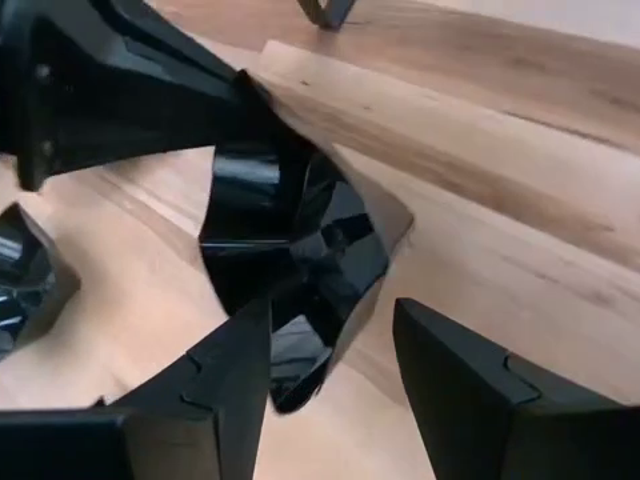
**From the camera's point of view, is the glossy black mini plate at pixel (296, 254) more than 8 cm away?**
yes

